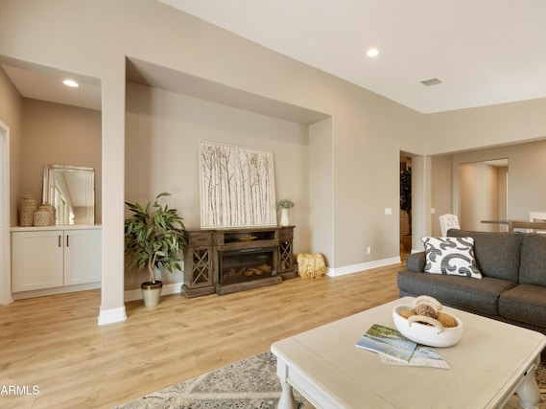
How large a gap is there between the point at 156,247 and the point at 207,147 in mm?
1575

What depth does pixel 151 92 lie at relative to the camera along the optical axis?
350cm

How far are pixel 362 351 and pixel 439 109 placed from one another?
6.08 m

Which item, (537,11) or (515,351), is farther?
(537,11)

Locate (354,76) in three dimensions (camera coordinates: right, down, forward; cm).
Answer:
(137, -216, 440)

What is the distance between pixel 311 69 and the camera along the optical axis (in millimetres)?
4157

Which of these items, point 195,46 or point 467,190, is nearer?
point 195,46

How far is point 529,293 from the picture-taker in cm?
203

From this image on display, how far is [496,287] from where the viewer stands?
220 cm

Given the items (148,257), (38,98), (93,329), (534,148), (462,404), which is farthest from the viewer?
(534,148)

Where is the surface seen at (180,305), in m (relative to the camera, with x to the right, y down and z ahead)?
(-1.08, 1.19, 3.12)

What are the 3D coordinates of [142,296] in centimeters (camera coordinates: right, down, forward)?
(-163, 115, 332)

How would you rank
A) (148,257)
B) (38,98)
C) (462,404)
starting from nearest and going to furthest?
1. (462,404)
2. (148,257)
3. (38,98)

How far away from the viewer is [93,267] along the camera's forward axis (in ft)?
12.1

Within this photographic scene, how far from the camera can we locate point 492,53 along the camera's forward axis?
3.52 m

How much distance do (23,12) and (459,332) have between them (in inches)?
157

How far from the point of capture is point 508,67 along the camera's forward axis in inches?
150

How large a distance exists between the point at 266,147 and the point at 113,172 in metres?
2.39

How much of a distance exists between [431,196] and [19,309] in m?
7.64

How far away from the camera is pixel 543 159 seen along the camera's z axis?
5465 millimetres

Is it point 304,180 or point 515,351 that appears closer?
point 515,351

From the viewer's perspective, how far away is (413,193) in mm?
6294

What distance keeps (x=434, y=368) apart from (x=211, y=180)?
10.8ft
